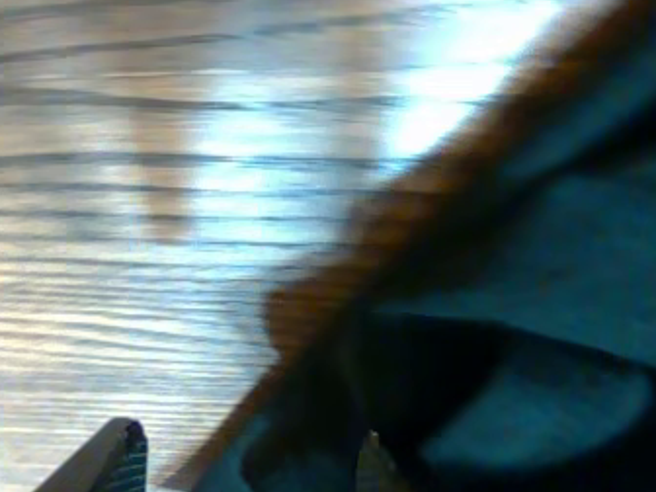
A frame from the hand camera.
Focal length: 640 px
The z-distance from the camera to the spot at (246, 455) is 14 centimetres.
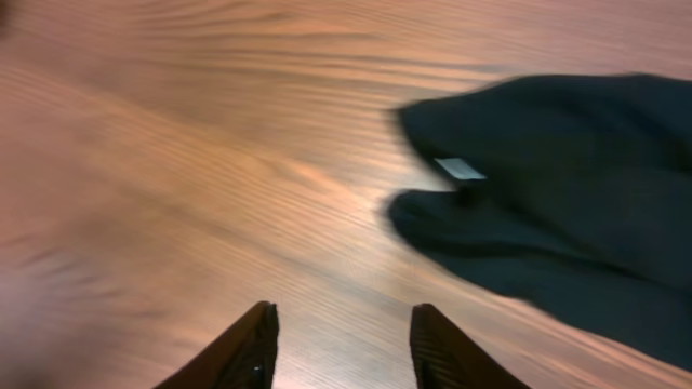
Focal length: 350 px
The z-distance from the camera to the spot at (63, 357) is 32 centimetres.
